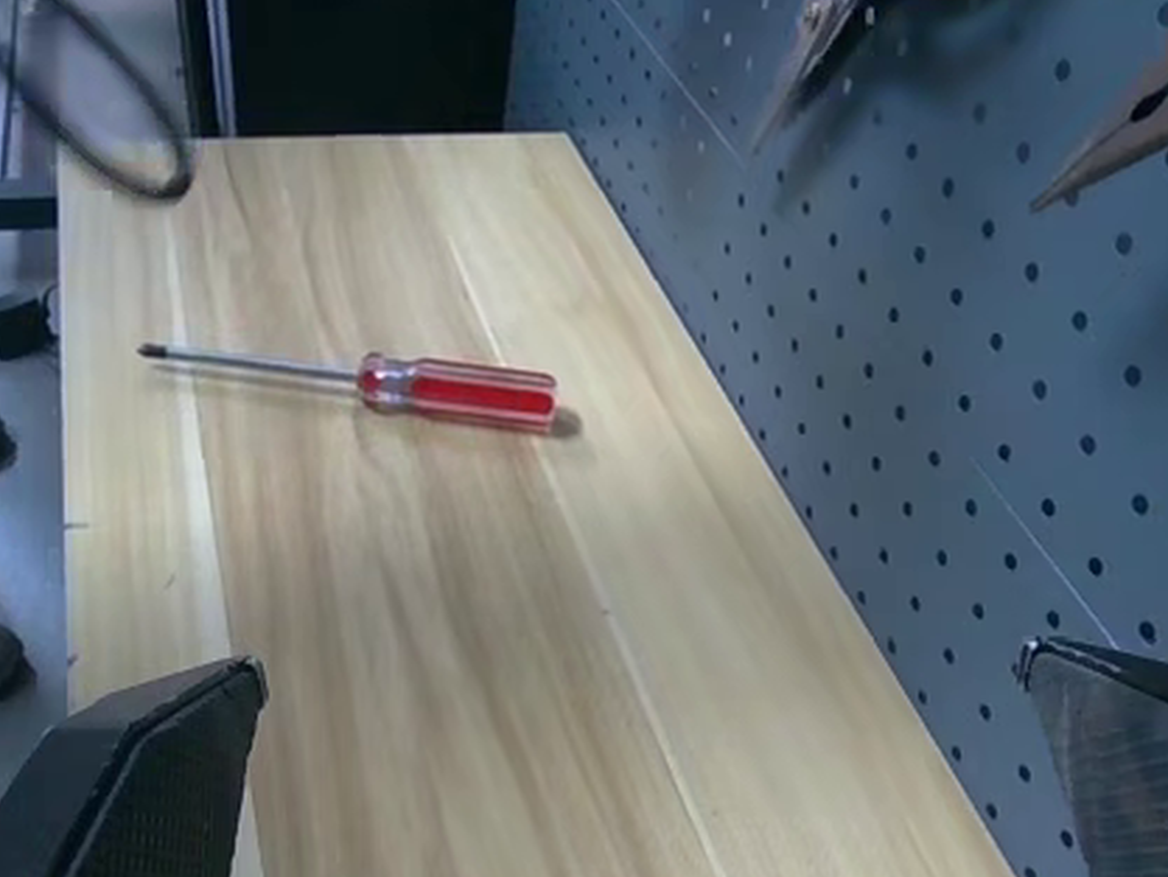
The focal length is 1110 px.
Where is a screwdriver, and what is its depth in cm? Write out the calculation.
Position in the image: (452, 390)
Endpoints: (141, 346), (554, 405)
Span in the image = sqrt((554 - 141)**2 + (405 - 346)**2) = 417 px
Actual span ~ 17.6 cm
Depth = focal length * actual span / span in the image = 1110 * 17.6 / 417 = 46.8 cm
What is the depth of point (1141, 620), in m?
0.29
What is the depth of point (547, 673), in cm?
38.7
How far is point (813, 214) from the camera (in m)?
0.41
